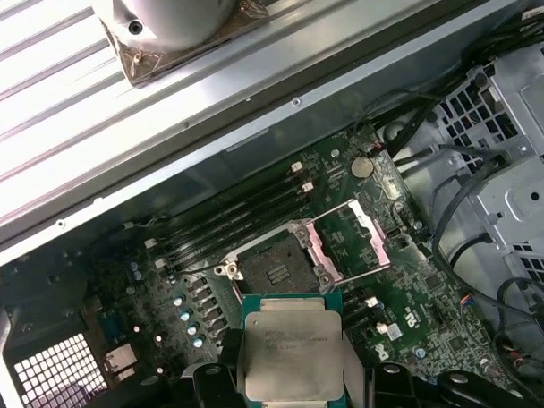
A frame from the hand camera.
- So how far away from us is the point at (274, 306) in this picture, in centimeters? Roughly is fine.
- 16 cm
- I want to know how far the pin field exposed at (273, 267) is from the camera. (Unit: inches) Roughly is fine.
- 13 in
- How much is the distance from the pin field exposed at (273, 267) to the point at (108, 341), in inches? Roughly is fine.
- 6 in
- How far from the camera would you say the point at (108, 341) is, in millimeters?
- 309 mm
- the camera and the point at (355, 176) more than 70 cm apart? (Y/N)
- N
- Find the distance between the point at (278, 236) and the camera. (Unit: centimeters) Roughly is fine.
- 33 cm
